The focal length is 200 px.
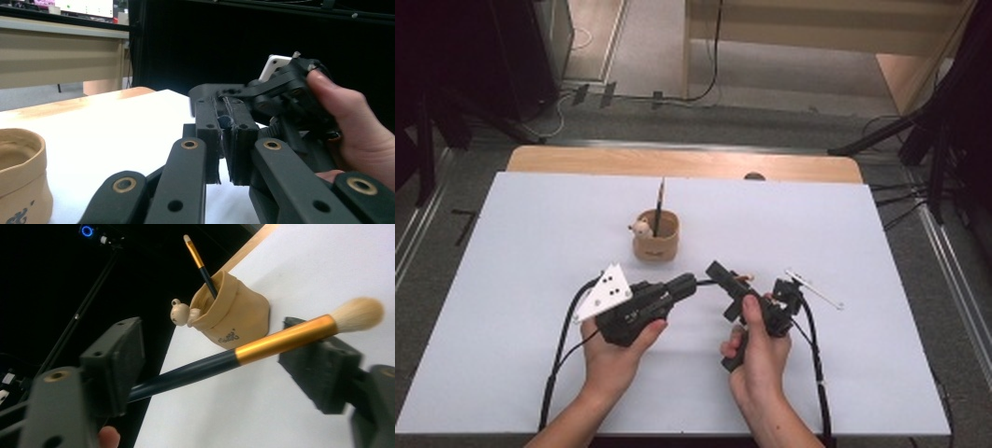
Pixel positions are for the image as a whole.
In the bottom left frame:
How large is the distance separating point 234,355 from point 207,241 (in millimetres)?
1423

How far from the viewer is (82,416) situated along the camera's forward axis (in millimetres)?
52

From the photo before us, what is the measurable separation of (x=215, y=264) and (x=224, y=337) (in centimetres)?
128.0

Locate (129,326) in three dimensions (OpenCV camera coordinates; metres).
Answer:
(-0.031, -0.004, 0.092)

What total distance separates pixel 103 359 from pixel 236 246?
1.509 meters

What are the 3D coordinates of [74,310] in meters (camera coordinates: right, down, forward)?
(-0.658, -0.137, 1.083)

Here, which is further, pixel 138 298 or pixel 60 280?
pixel 138 298

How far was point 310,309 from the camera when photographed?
196 mm

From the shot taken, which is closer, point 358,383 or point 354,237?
point 358,383

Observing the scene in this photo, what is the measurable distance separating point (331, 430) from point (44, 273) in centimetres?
132.3

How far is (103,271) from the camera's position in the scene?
1.203m

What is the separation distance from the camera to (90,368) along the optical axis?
0.234 feet

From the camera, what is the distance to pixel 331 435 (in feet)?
0.440

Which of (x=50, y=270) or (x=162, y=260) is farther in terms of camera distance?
(x=162, y=260)

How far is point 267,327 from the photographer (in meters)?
0.234

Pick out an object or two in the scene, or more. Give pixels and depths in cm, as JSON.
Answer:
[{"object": "tan cup", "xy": [233, 317], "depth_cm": 22.0}, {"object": "makeup brush", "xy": [280, 340], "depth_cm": 7.1}]

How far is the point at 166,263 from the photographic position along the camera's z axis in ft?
4.521

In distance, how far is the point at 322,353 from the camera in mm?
69
